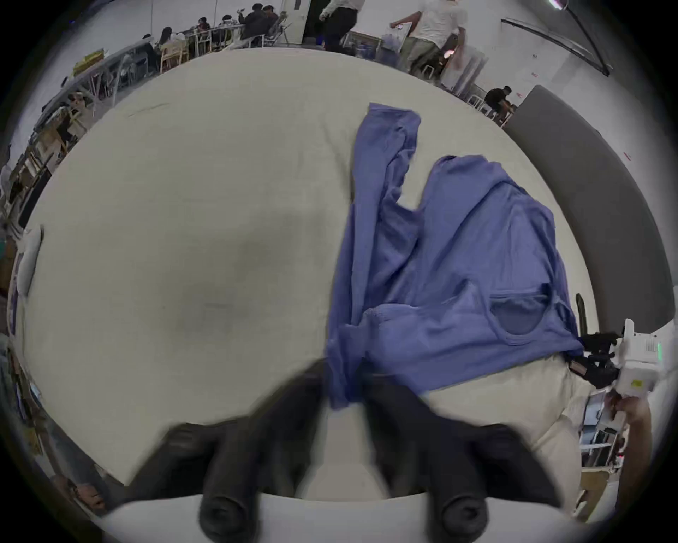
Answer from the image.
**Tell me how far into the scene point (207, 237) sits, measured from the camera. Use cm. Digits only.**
18.0

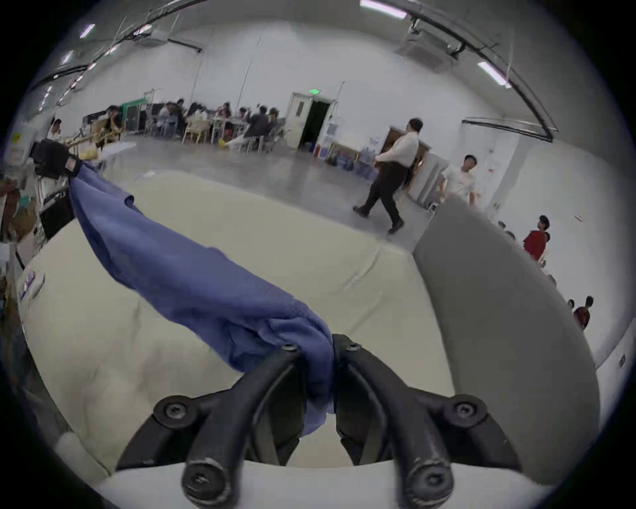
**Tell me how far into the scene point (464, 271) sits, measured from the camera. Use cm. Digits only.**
67.9

